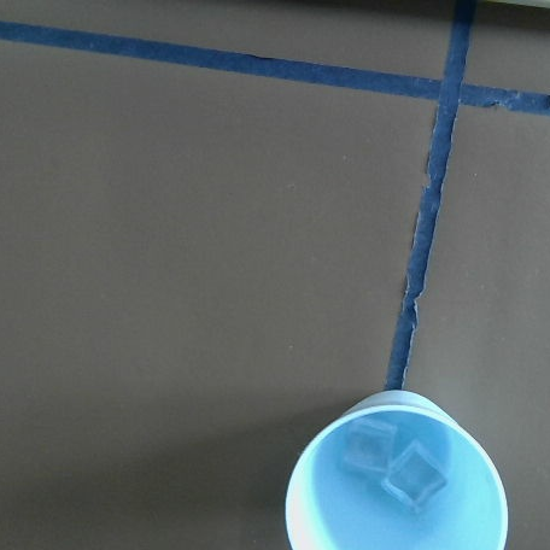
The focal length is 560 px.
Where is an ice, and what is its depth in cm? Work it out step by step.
Location: (416, 479)
Edge pixels: (396, 497), (432, 459)
Span in the image = √((432 − 396)² + (497 − 459)²) = 52 px
True span ≈ 2.5 cm
Depth = focal length × true span ÷ span in the image = 560 × 2.5 ÷ 52 = 26.9 cm
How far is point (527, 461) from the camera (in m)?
0.27
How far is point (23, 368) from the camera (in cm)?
29.8
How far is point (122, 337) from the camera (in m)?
0.29
